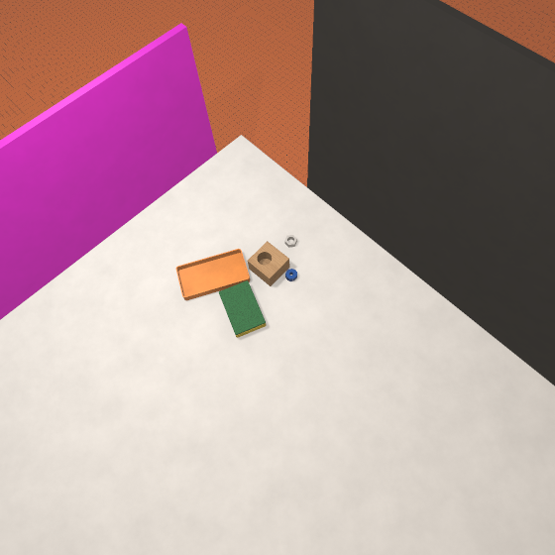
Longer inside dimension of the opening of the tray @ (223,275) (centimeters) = 15.2
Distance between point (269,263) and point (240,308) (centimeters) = 13.3
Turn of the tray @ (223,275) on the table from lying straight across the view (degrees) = 17
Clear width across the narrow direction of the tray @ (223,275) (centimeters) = 7.8
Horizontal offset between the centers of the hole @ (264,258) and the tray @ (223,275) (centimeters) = 12.2
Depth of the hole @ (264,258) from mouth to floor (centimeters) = 3.4
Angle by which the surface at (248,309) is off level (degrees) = 0
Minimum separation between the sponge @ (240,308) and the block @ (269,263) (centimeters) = 3.0
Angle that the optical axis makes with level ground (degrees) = 66
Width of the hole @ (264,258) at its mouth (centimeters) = 3.3
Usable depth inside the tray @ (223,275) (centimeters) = 1.7
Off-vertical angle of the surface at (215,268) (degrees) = 90
